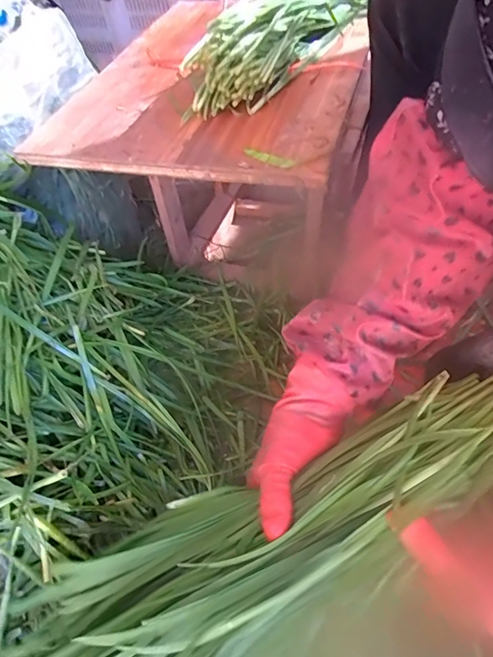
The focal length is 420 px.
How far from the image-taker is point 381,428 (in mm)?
333

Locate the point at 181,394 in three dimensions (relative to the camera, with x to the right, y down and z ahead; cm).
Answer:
(-9.0, 9.3, 57.6)

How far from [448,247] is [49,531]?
1.316 ft

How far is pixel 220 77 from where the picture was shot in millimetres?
499

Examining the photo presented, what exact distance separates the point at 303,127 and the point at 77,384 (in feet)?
1.277

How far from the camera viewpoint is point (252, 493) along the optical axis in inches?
13.12

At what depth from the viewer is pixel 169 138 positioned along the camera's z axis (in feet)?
1.661

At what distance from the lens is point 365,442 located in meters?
0.327

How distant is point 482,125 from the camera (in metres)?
0.262

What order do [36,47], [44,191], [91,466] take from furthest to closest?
[44,191] > [36,47] > [91,466]

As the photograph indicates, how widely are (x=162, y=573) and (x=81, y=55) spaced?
0.716 meters

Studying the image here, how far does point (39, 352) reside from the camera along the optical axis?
0.443 m

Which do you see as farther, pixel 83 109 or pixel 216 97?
pixel 83 109

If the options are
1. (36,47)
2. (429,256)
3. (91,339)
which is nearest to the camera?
(429,256)

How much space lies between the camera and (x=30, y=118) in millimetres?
554

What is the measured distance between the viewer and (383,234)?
1.054 ft

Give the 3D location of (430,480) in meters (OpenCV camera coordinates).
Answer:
(0.126, 0.104, 0.288)

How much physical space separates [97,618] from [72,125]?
1.811 feet

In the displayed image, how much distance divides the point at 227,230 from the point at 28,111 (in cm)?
42.1

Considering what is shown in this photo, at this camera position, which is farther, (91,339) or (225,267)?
(225,267)

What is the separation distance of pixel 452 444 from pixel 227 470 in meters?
0.279

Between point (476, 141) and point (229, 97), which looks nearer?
point (476, 141)

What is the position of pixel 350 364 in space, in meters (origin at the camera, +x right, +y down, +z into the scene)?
(0.082, 0.029, 0.337)
